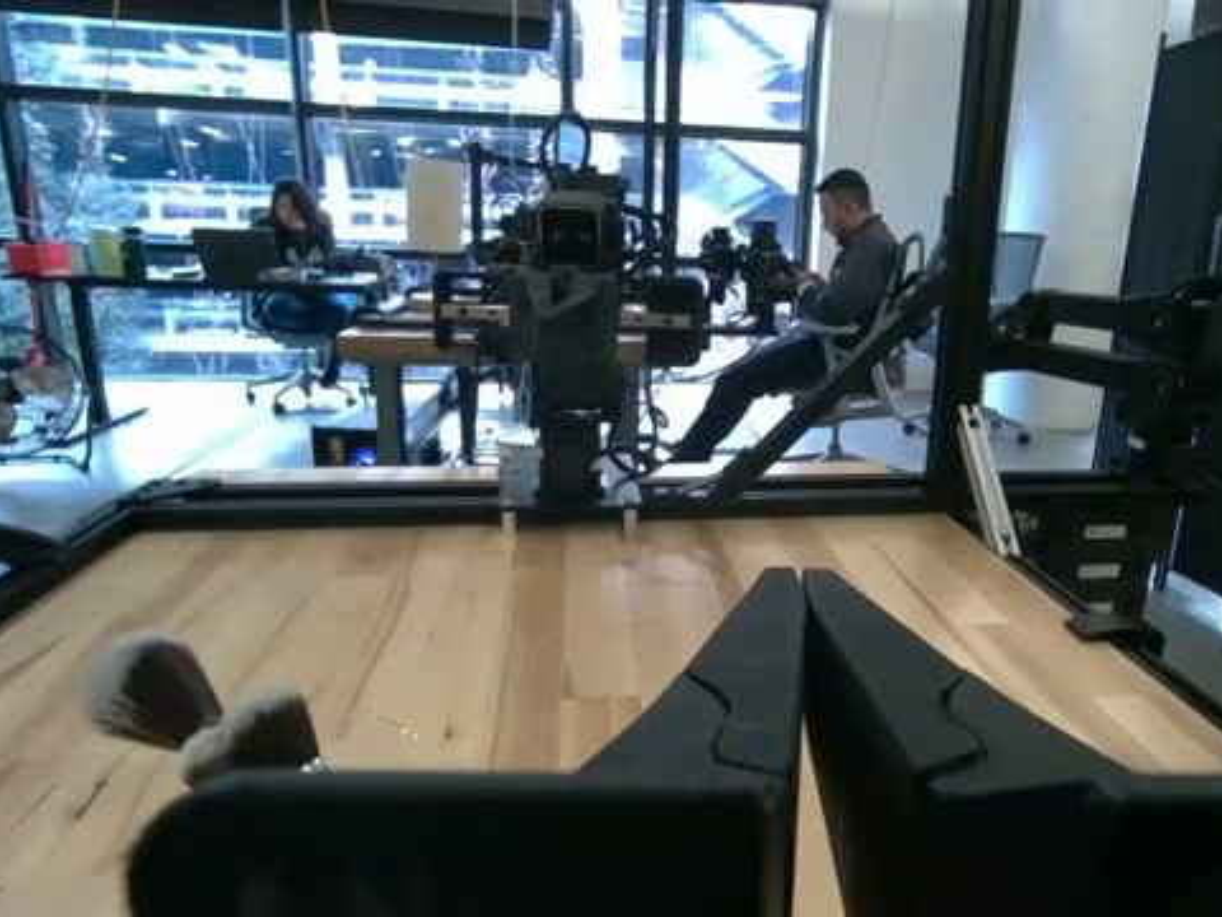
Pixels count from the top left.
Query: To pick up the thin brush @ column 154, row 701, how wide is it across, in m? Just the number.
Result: 0.039
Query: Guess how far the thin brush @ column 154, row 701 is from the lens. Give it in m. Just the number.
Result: 0.254
